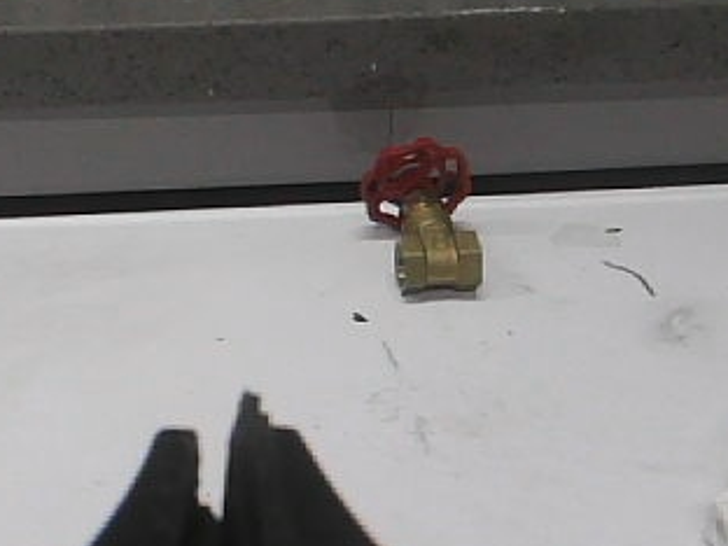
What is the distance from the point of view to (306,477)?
109 mm

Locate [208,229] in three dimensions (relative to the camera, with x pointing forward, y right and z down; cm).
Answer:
(55.5, -7.6, -2.1)

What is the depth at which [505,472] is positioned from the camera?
0.40 meters

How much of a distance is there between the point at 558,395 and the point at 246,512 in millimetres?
343

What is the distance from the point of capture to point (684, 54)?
0.57 m

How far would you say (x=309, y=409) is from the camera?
42.8 cm

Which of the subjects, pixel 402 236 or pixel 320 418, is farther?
pixel 402 236

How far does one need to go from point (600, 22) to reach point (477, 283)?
150mm

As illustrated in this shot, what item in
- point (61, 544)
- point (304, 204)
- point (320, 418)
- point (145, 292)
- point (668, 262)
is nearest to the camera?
point (61, 544)

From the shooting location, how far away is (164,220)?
56.1 centimetres

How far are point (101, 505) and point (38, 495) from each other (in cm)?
2.3

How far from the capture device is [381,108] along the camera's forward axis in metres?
0.57

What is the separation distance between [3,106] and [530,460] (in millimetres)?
301

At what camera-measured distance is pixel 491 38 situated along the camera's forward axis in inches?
21.85

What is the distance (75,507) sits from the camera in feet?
1.23

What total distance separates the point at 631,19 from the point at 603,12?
0.56 inches

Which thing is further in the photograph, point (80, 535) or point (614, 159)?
point (614, 159)

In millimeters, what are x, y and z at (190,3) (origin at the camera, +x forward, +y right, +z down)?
(557, -85, -133)

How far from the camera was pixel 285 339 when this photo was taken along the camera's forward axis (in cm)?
46.9

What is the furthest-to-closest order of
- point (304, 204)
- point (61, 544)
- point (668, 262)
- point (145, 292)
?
point (304, 204)
point (668, 262)
point (145, 292)
point (61, 544)

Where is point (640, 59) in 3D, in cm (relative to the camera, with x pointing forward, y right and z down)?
(57.1, 13.2, -10.3)

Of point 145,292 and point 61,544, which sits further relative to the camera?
point 145,292

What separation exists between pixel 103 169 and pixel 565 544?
306mm
